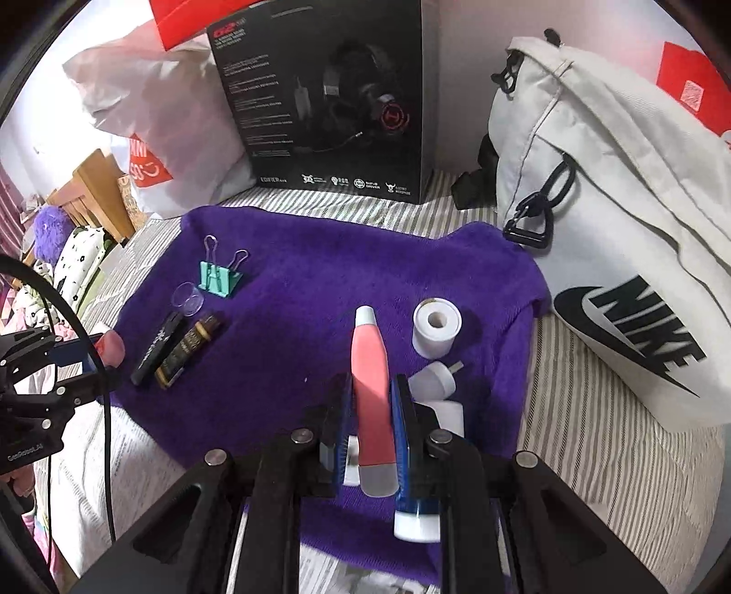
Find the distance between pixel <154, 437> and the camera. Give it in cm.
roughly 15.3cm
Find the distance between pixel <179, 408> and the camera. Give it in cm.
roughly 17.5cm
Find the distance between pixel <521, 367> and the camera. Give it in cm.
roughly 14.6cm
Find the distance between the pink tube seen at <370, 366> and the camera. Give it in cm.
roughly 12.1cm
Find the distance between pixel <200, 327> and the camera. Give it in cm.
roughly 20.1cm
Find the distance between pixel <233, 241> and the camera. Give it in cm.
roughly 25.2cm
